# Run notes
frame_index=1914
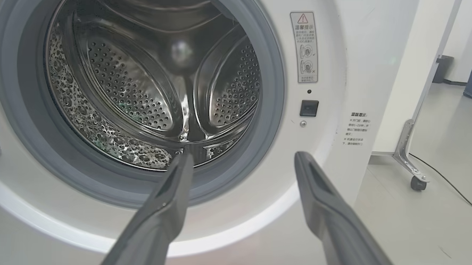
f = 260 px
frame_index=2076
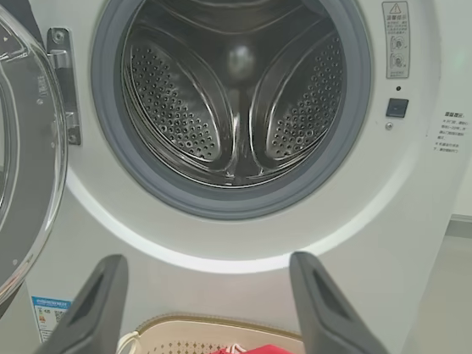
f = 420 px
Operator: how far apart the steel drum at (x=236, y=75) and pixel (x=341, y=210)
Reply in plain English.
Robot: 40.5 centimetres or so.
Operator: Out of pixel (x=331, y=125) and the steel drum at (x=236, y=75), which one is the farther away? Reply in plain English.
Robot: The steel drum at (x=236, y=75) is the farther one.
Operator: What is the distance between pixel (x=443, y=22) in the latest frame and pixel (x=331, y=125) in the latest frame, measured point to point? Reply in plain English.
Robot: Just about 15.8 centimetres.
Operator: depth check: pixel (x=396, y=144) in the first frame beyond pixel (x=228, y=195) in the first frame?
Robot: Yep.
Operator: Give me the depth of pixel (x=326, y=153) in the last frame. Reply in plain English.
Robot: The depth is 55.5 centimetres.
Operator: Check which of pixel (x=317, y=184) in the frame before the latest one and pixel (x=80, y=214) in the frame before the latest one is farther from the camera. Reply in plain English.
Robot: Pixel (x=80, y=214) in the frame before the latest one is farther.
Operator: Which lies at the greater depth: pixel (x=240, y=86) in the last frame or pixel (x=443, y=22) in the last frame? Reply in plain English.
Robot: Pixel (x=240, y=86) in the last frame sits farther back.
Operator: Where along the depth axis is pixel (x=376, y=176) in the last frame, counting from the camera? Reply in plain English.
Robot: Pixel (x=376, y=176) in the last frame sits about 55.3 centimetres away.
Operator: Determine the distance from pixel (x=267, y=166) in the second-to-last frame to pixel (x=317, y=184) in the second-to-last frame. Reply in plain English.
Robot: Best guess: 29.3 centimetres.
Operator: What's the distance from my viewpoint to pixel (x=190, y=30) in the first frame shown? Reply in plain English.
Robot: Roughly 61.0 centimetres from the viewpoint.
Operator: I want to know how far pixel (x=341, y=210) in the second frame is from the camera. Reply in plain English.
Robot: Close to 57.7 centimetres.
